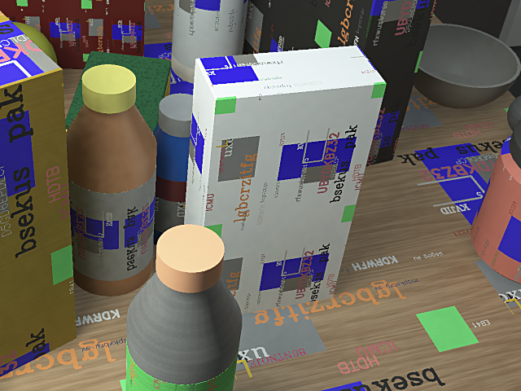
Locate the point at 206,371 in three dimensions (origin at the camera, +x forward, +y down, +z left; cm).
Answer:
(38.5, 8.1, 2.5)

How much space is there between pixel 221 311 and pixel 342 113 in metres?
0.139

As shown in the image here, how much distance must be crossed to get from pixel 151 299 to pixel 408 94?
338 millimetres

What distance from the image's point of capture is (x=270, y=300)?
21.44 inches

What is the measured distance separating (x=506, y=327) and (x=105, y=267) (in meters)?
0.272

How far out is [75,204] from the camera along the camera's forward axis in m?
0.499

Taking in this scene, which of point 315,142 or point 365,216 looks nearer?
point 315,142

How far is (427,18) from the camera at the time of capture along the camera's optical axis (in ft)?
1.967

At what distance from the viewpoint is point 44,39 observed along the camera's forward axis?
665 millimetres

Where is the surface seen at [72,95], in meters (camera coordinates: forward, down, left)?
(0.707, -0.085, 0.160)

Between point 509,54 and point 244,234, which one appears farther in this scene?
point 509,54

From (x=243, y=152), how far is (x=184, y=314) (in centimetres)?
11.3

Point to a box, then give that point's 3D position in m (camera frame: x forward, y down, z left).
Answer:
(281,166), at (0.466, -0.016, -0.012)

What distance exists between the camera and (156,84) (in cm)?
66.9

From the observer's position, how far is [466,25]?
86.66 inches

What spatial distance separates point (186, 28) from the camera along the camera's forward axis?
2.326 ft

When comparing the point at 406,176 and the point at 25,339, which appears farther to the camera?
the point at 406,176

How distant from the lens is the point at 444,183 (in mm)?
673
